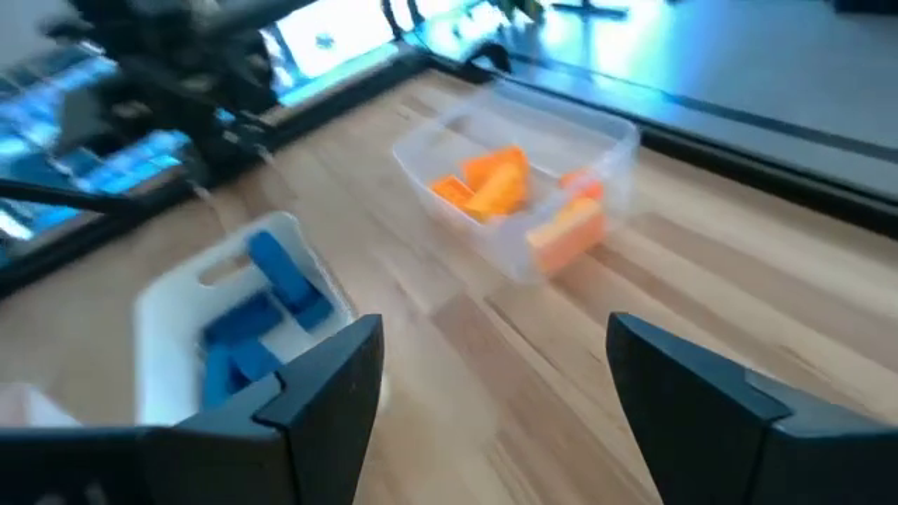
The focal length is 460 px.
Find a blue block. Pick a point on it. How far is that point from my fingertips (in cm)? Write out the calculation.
Where the fingertips would meet: pixel (499, 331), depth ≈ 10.9 cm
Blue block: pixel (250, 320), depth ≈ 40.0 cm
Ahead = object depth - fingertip depth = 40.0 - 10.9 = 29.1 cm
Right of the fingertips ≈ -19.1 cm
Down from the fingertips ≈ 4.0 cm
Distance = √(ahead² + right² + down²) = √(29.1² + (-19.1)² + 4.0²) = 35.0 cm
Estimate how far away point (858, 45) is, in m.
2.005
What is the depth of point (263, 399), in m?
0.065
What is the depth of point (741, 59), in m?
2.192
